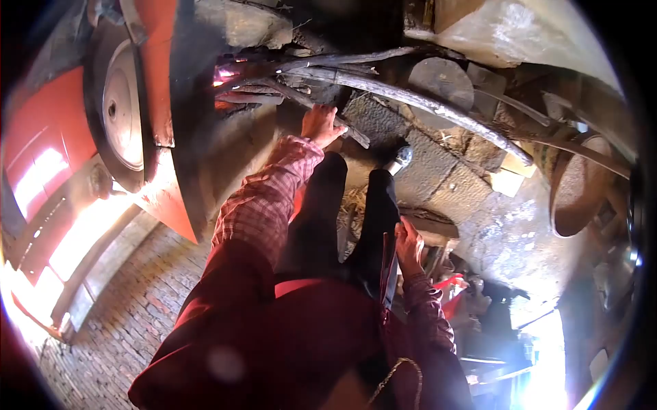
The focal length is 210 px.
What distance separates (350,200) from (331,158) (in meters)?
0.409

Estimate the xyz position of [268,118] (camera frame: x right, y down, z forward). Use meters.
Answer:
(-0.212, -0.375, 0.782)

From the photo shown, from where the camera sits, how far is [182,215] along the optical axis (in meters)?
0.520

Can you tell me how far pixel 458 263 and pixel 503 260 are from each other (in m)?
0.371

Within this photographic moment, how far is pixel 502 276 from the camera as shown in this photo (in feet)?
3.518

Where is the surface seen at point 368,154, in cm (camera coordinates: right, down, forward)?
(22.7, -27.0, 96.9)

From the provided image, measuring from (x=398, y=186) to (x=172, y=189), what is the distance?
969mm

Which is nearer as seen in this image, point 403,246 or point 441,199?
point 403,246

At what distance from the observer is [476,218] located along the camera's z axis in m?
0.962

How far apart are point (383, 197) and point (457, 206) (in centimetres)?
55.1

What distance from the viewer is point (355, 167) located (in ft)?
3.409

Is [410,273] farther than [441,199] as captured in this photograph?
No

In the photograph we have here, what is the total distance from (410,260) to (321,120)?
36.8 centimetres

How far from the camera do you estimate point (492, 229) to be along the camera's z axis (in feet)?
3.226

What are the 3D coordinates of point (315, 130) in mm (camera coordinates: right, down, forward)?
(-10, -165, 413)

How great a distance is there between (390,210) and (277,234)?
0.502m

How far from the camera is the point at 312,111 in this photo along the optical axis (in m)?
0.439

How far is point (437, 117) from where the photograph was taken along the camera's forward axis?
1.735ft

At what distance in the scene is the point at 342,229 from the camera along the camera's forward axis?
1.166 metres

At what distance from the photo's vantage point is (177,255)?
3.823ft
